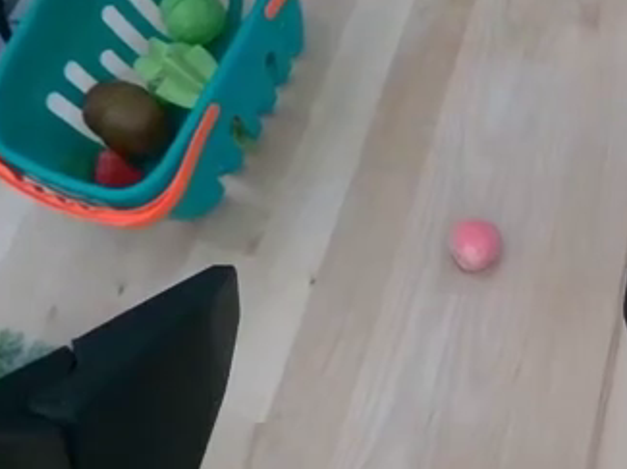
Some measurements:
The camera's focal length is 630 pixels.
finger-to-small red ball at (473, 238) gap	27.8 centimetres
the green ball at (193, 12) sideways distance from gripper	left by 15.3 centimetres
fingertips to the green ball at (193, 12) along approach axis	39.3 centimetres
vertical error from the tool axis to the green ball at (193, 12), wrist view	up by 2.0 centimetres
